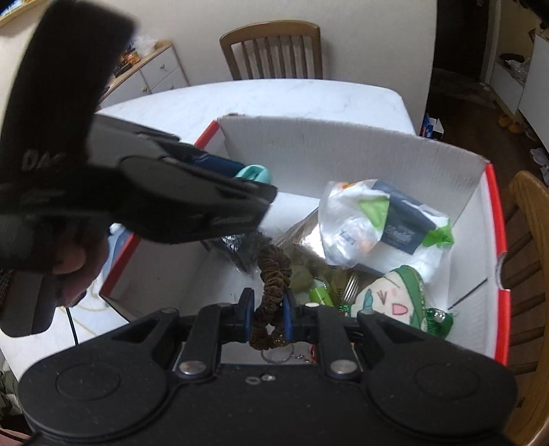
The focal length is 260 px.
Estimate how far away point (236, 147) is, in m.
0.280
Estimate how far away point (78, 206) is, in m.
0.075
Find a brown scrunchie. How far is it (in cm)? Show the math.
Pixel: (273, 263)
Edge pixels: (268, 349), (272, 245)
Size in the image = √((272 - 268)² + (349 - 245)²) = 104 px
Actual size ≈ 6.2 cm
Distance from the camera = focal length × actual size / size in the image = 260 × 6.2 / 104 = 15.5 cm
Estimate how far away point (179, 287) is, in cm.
25.6
